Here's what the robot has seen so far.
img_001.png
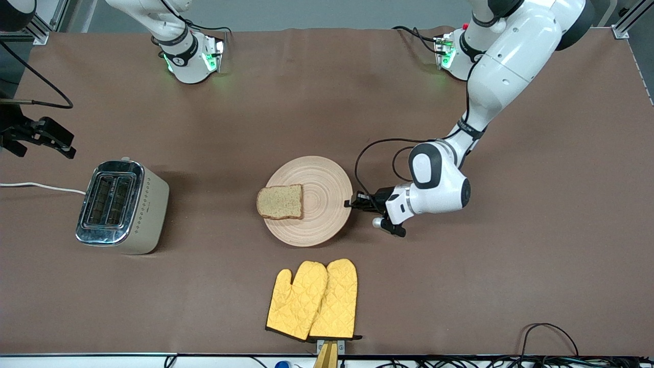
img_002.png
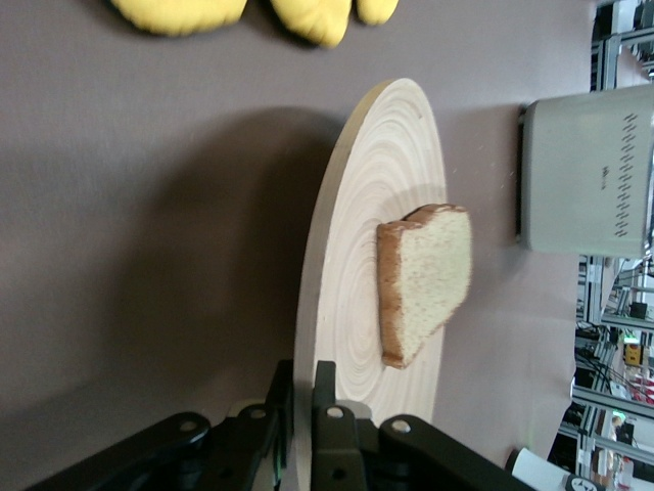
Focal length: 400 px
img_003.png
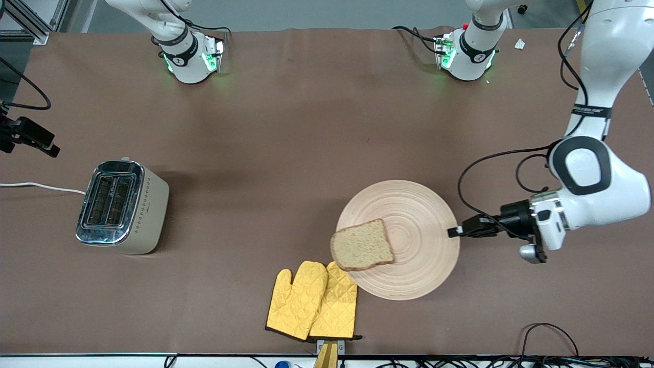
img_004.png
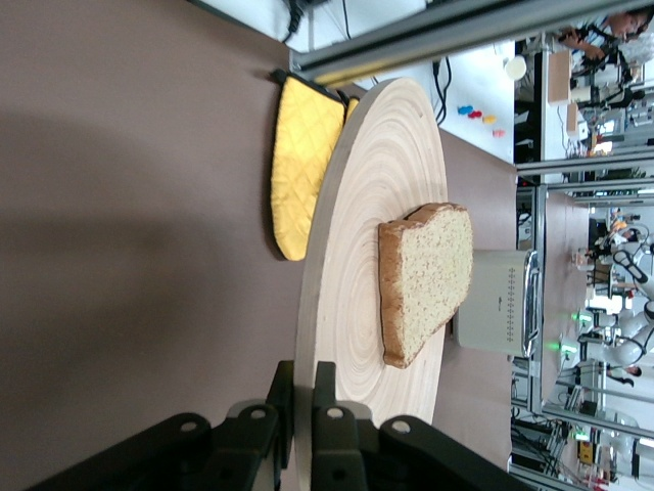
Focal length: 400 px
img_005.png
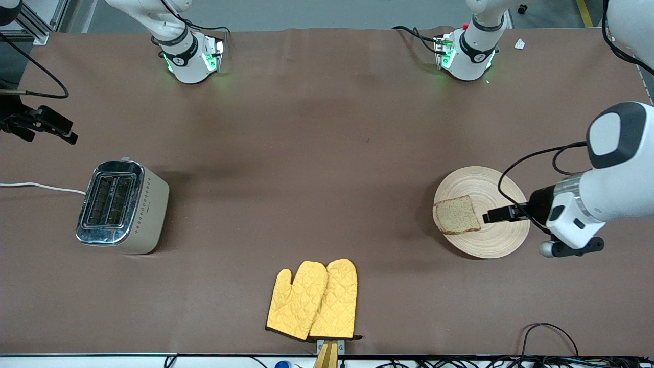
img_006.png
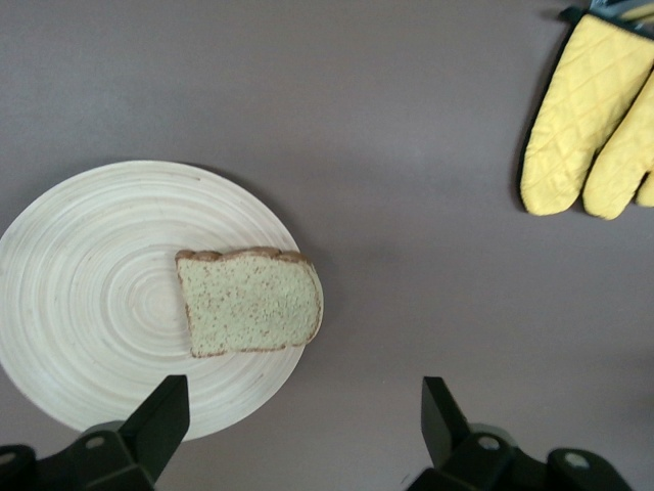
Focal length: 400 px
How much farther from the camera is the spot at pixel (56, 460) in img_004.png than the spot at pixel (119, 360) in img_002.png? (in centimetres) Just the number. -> 13.3
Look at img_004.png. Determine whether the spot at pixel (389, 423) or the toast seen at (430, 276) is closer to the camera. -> spot at pixel (389, 423)
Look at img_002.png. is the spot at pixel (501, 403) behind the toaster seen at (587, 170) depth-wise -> Yes.
